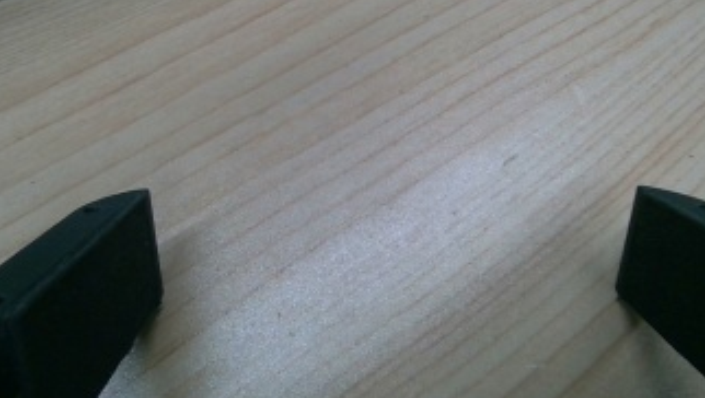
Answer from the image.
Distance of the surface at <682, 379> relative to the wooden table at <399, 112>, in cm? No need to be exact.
8 cm
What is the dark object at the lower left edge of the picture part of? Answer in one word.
Gripper
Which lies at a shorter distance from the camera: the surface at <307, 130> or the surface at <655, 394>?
the surface at <655, 394>
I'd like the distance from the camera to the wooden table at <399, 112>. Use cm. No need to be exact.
12 cm
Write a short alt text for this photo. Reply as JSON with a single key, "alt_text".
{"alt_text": "Close-up of a pale wooden surface with diagonal grain, with two dark gripper fingers at the lower left and right edges."}
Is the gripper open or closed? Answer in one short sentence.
The gripper is open.
